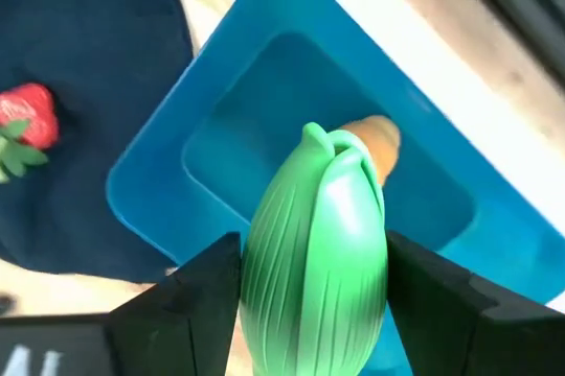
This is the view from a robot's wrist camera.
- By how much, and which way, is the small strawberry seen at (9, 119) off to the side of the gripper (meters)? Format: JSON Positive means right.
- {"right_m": -0.145}
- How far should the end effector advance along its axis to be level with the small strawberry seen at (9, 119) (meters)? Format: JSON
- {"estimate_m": 0.071}
